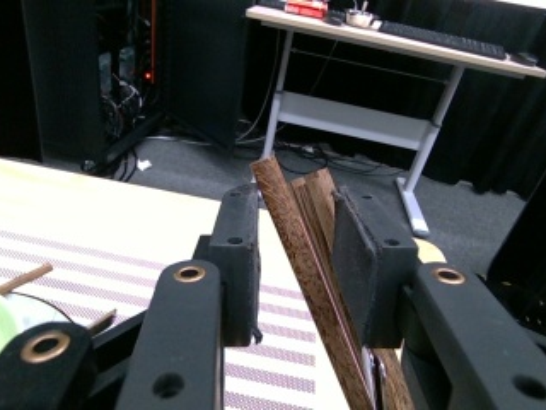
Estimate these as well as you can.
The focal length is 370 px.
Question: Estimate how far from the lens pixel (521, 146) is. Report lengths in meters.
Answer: around 1.92m

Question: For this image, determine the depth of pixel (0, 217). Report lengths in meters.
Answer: around 0.38m

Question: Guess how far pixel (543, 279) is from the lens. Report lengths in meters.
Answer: around 1.15m

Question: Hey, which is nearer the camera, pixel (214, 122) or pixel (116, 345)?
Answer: pixel (116, 345)

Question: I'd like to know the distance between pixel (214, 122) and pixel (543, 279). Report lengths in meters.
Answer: around 1.38m

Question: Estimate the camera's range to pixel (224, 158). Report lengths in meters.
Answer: around 1.90m

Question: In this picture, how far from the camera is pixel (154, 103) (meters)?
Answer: around 1.89m

